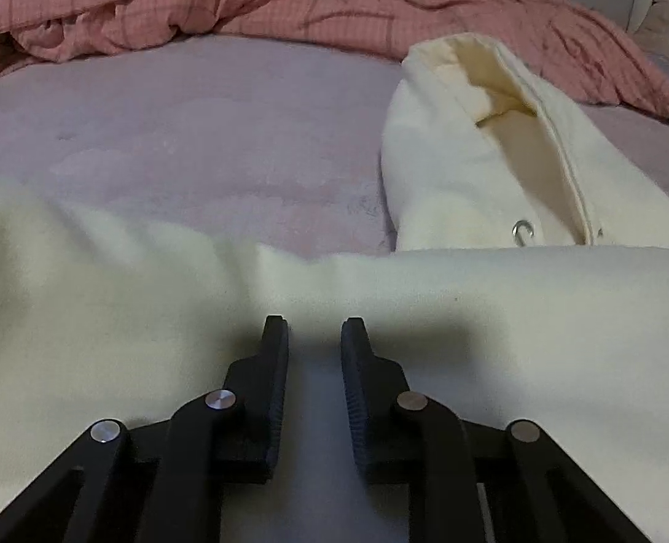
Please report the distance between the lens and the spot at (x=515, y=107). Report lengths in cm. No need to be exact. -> ~24 cm
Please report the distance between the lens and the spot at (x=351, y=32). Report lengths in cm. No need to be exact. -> ~42 cm
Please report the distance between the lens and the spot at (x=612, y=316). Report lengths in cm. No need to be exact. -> ~12 cm
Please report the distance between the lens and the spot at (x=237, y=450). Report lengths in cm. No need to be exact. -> ~7 cm
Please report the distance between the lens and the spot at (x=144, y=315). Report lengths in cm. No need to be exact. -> ~11 cm
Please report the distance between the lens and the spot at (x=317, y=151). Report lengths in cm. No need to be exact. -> ~27 cm
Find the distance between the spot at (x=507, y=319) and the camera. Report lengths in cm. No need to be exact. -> ~12 cm
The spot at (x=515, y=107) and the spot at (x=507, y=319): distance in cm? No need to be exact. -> ~19 cm
